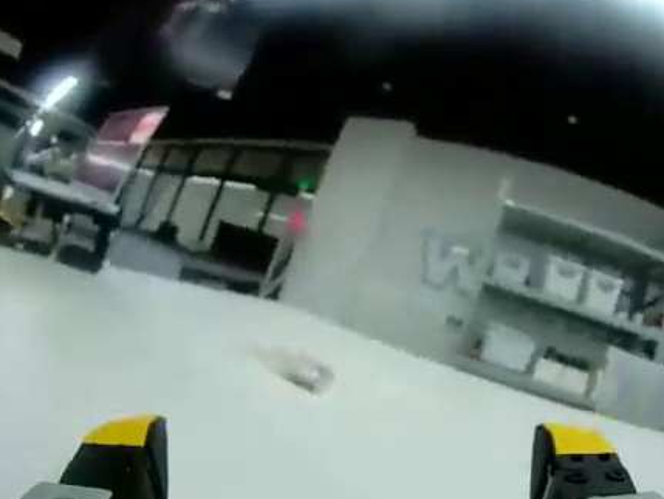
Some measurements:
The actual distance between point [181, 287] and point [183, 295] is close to 0.11 meters.
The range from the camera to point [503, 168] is 2.68 meters.
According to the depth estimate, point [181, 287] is 0.78 meters from the camera.
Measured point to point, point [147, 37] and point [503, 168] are 2.92 meters apart.
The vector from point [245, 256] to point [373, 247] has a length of 1.33 meters.
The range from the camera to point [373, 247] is 2.95 meters.
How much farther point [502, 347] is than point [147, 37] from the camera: 1.43 meters.
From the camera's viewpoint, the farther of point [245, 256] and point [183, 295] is point [245, 256].
